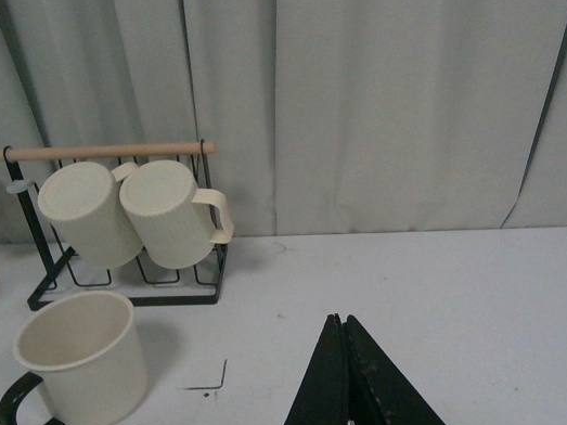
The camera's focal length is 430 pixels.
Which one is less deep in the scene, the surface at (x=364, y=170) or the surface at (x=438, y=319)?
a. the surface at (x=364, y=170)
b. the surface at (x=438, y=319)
b
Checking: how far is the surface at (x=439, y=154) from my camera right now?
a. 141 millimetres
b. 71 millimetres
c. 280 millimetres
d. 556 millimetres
d
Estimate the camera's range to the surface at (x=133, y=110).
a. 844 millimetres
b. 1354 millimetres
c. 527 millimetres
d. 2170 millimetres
c
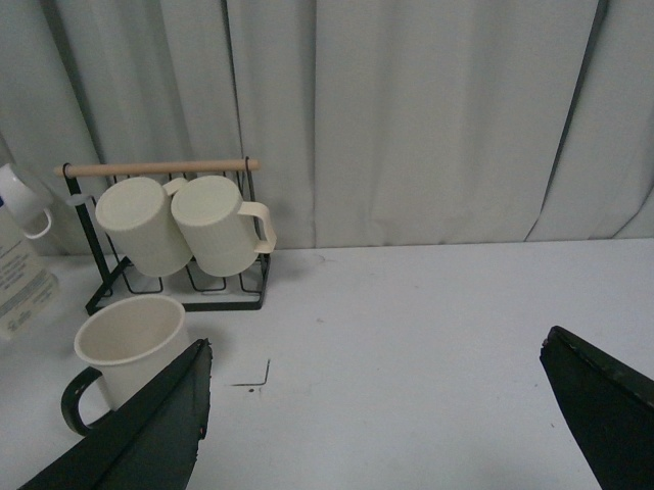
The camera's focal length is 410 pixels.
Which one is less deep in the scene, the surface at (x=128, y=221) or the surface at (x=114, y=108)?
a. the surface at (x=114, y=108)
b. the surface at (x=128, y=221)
b
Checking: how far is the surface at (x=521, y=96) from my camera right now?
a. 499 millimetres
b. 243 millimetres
a
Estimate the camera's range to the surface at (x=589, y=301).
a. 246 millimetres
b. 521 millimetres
b
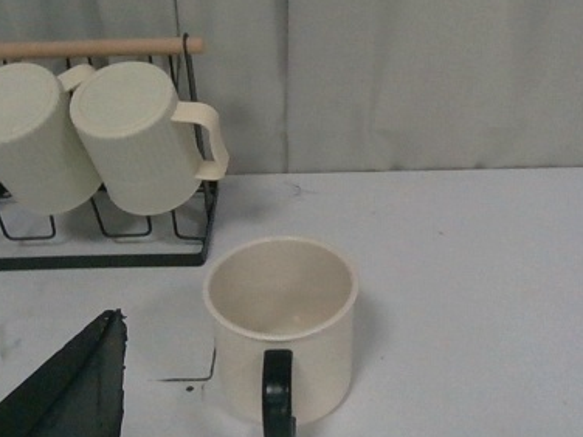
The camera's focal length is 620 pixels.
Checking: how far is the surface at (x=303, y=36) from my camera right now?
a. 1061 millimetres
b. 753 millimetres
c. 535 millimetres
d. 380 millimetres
c
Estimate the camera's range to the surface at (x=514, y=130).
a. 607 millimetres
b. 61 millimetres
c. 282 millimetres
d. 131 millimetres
a
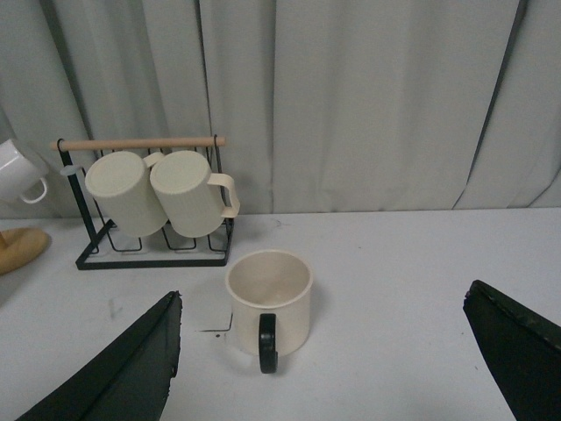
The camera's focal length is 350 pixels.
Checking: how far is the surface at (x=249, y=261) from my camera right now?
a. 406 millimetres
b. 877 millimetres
a
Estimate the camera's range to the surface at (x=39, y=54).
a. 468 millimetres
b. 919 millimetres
a
